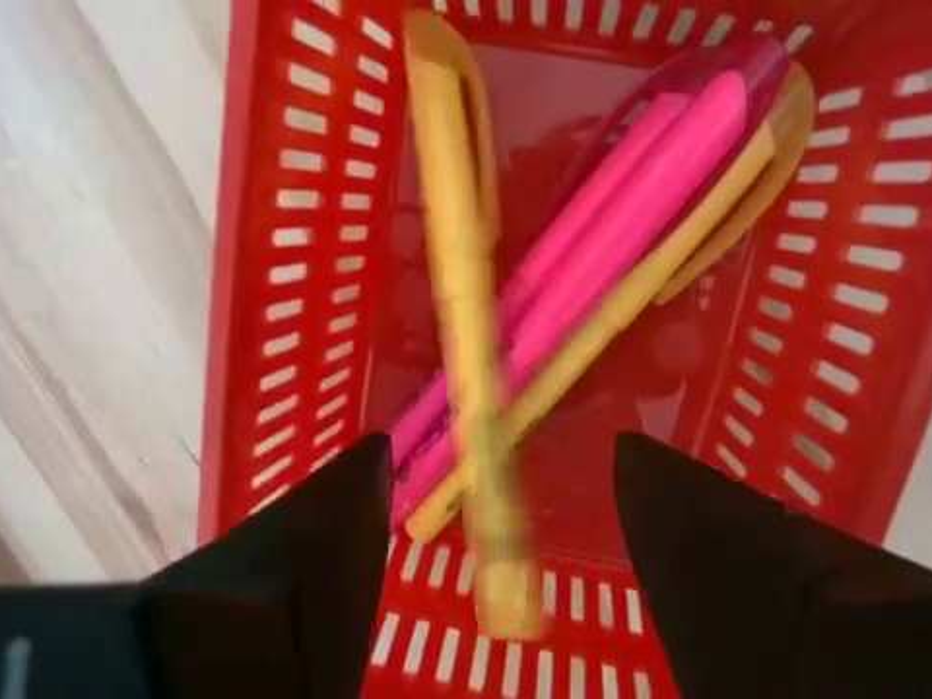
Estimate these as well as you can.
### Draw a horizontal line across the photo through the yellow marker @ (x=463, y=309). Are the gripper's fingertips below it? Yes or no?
yes

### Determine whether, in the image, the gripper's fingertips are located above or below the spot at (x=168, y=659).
above

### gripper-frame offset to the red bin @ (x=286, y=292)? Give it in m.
left: 0.041 metres, then up: 0.026 metres, then forward: 0.019 metres

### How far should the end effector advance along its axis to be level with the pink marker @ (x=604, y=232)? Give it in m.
0.035 metres

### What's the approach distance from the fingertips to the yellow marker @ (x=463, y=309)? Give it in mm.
35 millimetres

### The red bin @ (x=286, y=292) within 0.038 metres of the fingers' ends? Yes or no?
no

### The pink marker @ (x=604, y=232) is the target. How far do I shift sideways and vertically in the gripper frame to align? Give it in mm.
right: 22 millimetres, then up: 35 millimetres

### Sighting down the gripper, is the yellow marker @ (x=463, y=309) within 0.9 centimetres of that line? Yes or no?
no

